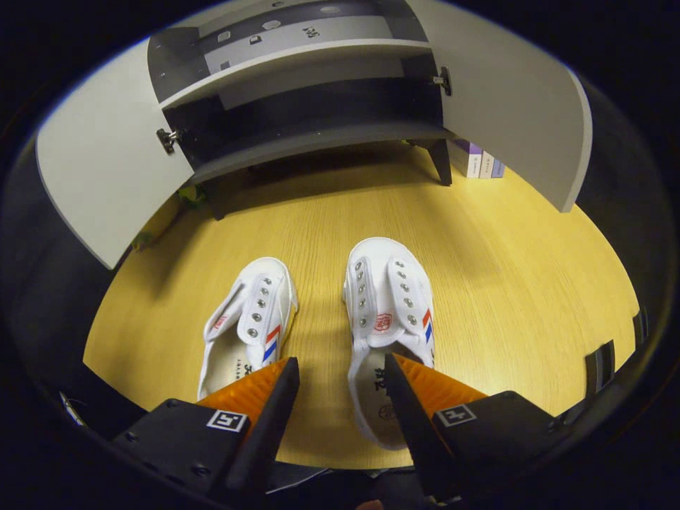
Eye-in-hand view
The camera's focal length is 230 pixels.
Tell me how far into the scene pixel (202, 159) sits, measured from the camera. Use cm.
37.9
Distance, pixel (261, 285) to pixel (159, 260)? Use cm.
36.7
How far is pixel (202, 159) away from pixel (305, 133)? Use cm.
23.1
